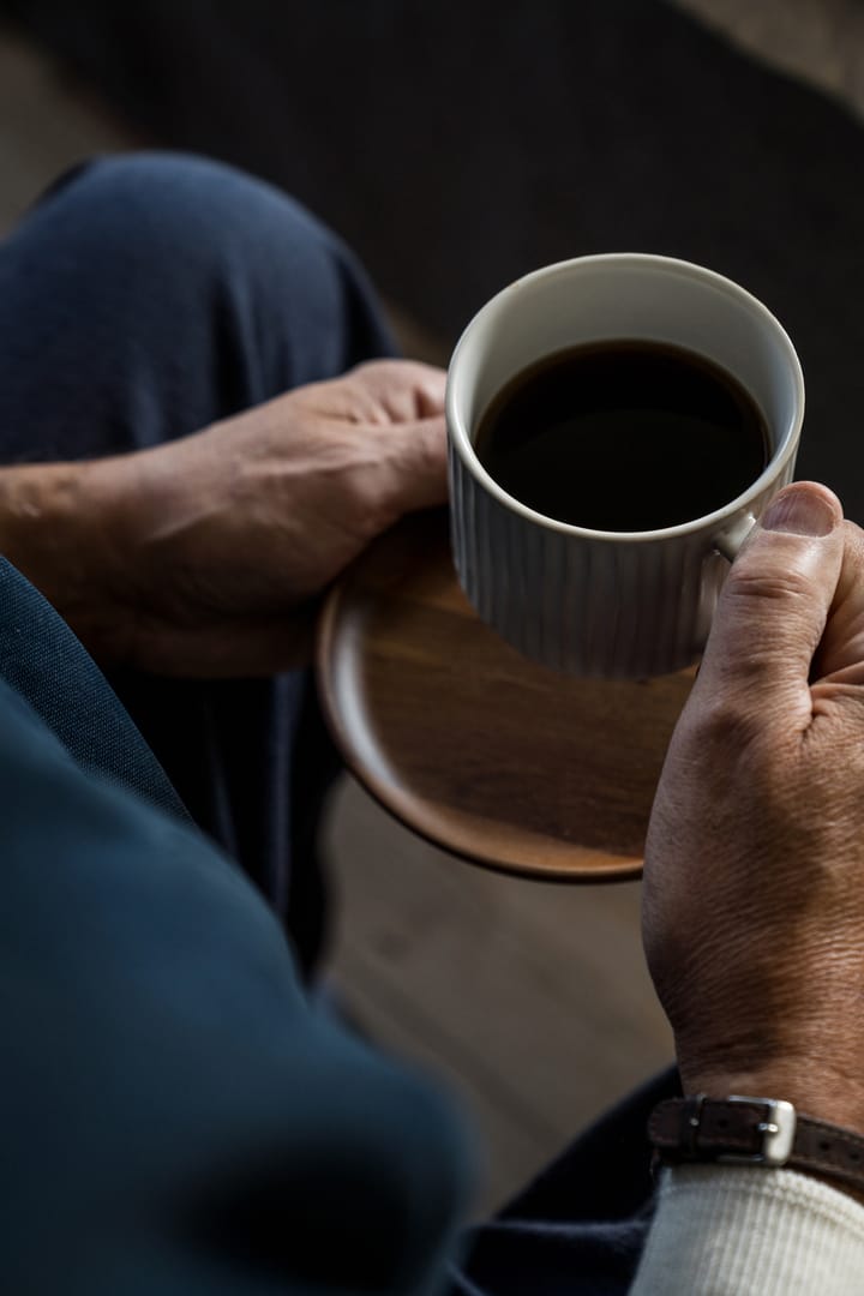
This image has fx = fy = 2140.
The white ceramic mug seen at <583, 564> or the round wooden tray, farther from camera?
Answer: The round wooden tray.
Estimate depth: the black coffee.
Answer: About 525 mm.
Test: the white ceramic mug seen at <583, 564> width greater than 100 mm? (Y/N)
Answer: N.
